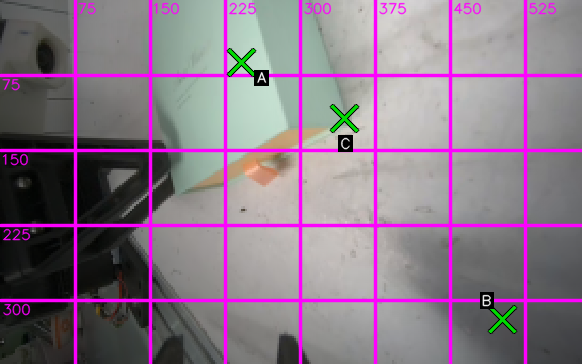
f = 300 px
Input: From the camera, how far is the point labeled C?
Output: 12.8 cm.
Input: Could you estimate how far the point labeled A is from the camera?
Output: 11.5 cm.
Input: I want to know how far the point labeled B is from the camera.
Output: 10.5 cm.
